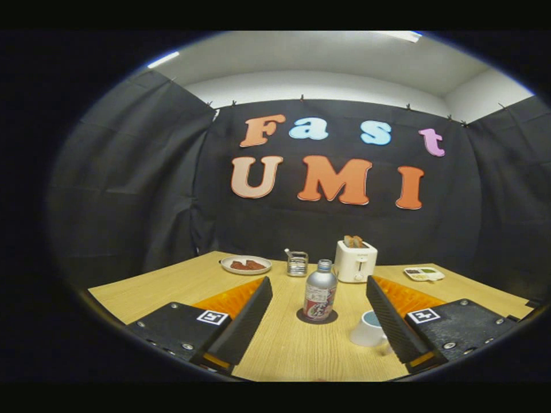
Operator: Is the coaster at [318, 321] at less than 20 inches from the camera? (yes/no)
Robot: yes
Operator: Would you say the point at [312, 183] or the point at [232, 203] is farther from the camera?
Robot: the point at [232, 203]
Operator: how about the point at [263, 198], is it farther than 91 inches from the camera
(yes/no)
Robot: no
Operator: i need the depth for the point at [408, 116]
Roughly is fine. Say it as you would aloud.
Robot: thirty-one inches
Operator: how far away is the point at [353, 80] from the camera in this shot
Roughly is fine. Say it as you would aloud.
Robot: forty-six inches
Operator: Give the depth of the point at [411, 256] relative to the camera. Roughly is fine. Say it as you would aloud.
Robot: thirty inches
